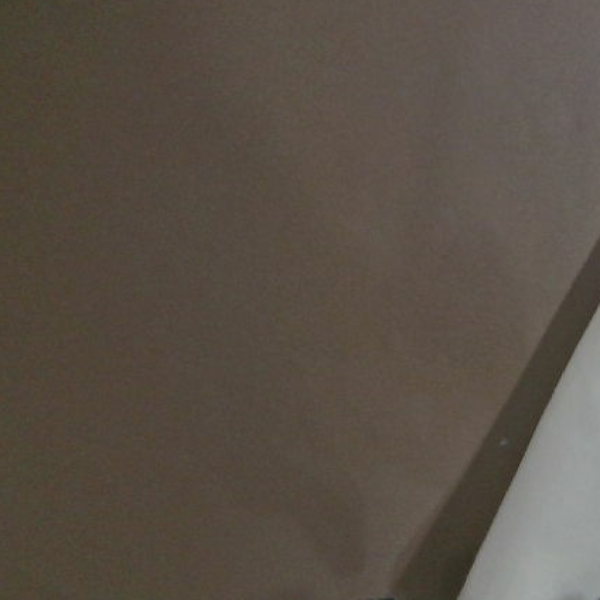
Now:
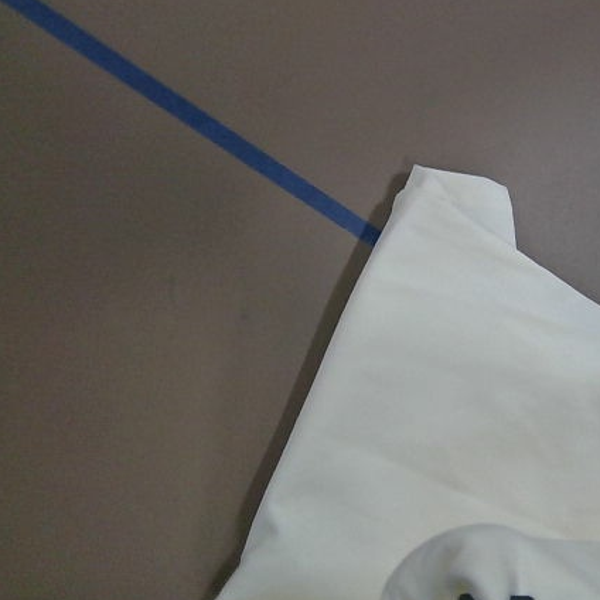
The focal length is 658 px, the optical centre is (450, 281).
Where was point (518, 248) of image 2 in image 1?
out of view
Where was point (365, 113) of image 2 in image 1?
out of view
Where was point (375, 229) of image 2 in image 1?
out of view
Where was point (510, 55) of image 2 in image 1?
out of view
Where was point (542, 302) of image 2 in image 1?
out of view
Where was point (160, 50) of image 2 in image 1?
out of view
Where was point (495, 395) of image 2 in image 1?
out of view
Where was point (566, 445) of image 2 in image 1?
out of view
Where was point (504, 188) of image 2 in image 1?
out of view
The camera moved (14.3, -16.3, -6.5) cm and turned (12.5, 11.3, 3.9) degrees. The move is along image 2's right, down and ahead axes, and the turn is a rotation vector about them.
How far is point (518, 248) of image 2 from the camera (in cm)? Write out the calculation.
Same point in image 1: out of view, so can't triangulate
Depth ≈ 37.1 cm
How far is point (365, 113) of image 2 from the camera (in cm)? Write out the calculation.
Same point in image 1: out of view, so can't triangulate
Depth ≈ 34.8 cm
